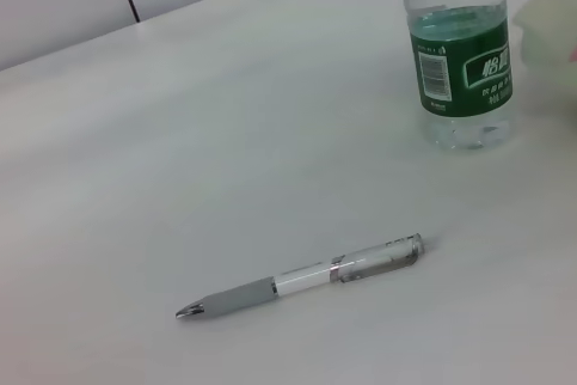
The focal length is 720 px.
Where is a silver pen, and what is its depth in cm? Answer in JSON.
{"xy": [304, 276], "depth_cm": 39.0}
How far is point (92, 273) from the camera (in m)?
0.445
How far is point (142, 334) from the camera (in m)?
0.389
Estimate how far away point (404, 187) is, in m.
0.450
